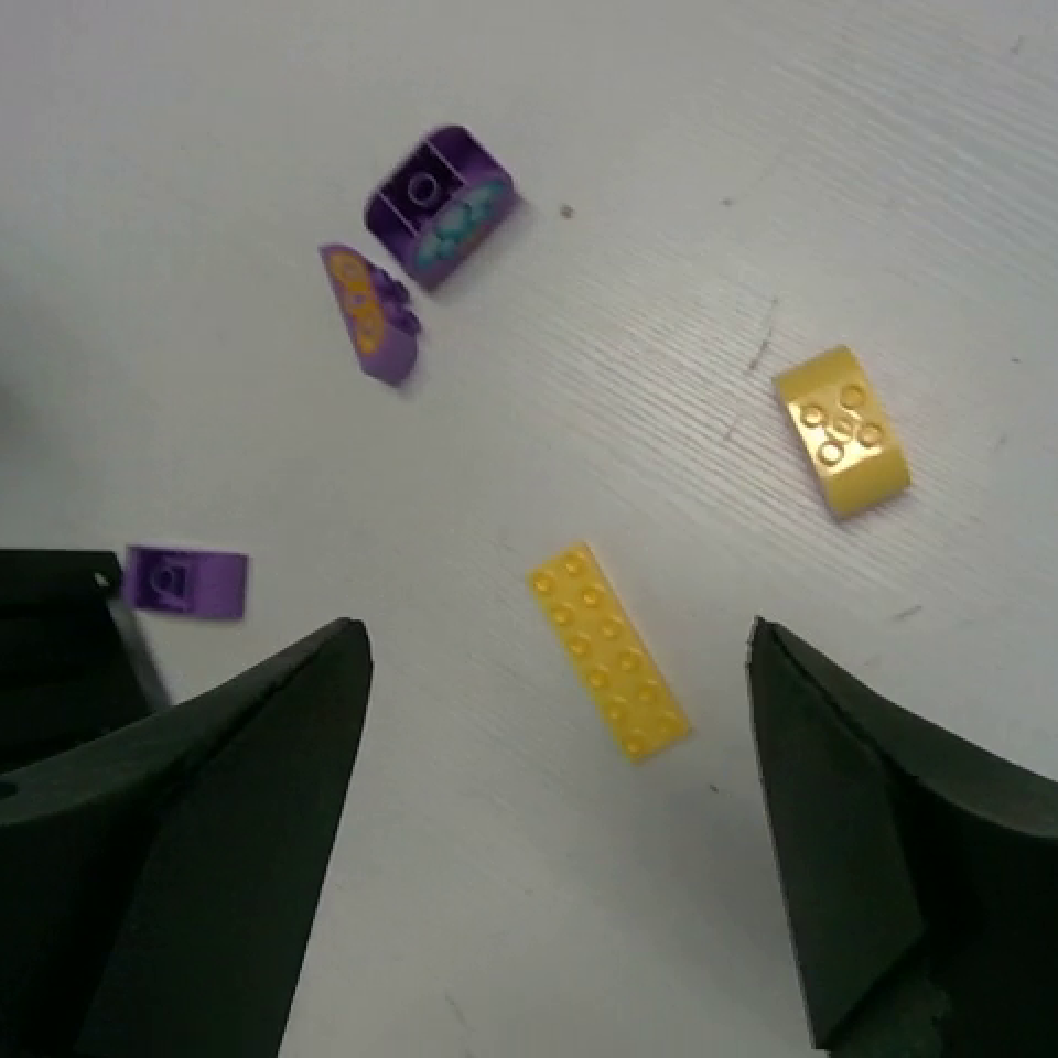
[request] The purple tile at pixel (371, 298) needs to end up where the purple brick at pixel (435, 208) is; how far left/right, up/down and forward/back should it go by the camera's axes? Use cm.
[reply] 3 cm to the right, then 4 cm up, then 1 cm back
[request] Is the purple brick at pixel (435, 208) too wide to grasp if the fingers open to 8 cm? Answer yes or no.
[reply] no
